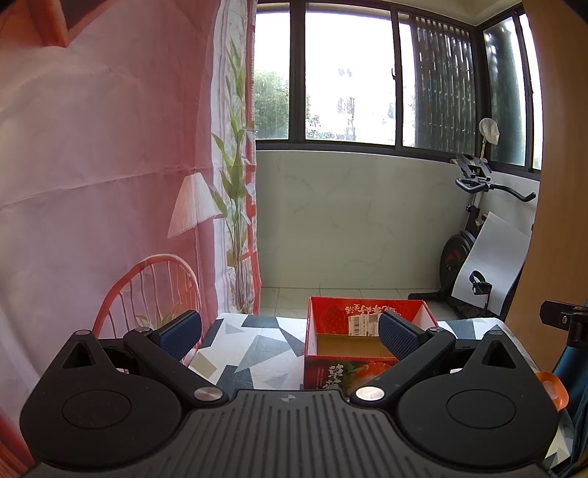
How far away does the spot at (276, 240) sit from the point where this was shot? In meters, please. about 1.933 m
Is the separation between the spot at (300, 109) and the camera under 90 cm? no
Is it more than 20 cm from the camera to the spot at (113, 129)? yes
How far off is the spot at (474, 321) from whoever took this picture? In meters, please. about 0.742 m
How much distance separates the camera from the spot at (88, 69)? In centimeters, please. about 22.3 cm
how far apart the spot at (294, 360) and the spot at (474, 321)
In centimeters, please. about 61.5 cm
